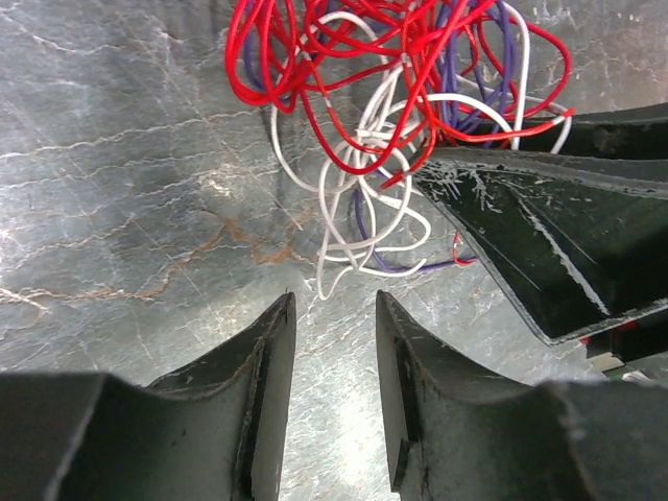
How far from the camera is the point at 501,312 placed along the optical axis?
25.5 cm

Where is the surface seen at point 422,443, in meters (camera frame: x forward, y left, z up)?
(0.069, -0.014, -0.032)

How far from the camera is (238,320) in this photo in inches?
6.36

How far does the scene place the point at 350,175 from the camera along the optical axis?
0.168m

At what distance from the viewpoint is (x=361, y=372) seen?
0.206 m

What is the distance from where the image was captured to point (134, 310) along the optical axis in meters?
0.140

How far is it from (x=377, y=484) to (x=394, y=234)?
0.153 metres

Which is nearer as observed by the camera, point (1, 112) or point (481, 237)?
point (1, 112)

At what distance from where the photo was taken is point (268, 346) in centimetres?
9.7

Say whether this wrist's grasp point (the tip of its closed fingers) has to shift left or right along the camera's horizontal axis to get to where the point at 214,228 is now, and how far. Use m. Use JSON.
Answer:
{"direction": "left", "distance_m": 0.043}

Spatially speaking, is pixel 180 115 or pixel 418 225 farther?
pixel 418 225

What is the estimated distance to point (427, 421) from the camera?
6.4 cm

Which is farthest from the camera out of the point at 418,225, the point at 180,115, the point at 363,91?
the point at 418,225

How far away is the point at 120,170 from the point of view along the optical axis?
0.126m

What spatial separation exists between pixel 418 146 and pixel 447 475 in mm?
122

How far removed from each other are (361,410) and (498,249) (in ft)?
0.392

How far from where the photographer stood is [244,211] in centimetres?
15.0

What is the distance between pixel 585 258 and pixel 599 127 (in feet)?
0.153

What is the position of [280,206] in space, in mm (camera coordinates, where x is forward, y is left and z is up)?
(157, 23, 17)

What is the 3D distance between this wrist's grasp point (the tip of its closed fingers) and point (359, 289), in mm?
42

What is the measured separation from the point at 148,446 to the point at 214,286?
0.113 meters

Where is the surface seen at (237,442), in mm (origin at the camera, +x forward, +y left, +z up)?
(65, 16, -30)

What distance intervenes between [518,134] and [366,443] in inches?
6.87

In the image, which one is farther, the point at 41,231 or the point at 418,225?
the point at 418,225

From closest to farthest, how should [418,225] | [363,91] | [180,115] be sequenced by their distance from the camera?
[180,115]
[363,91]
[418,225]

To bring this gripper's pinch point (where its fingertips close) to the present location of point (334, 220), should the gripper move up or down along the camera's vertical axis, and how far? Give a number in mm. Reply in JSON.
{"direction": "up", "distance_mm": 32}

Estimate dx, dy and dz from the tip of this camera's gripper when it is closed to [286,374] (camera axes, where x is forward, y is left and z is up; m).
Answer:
(-0.029, 0.013, -0.017)
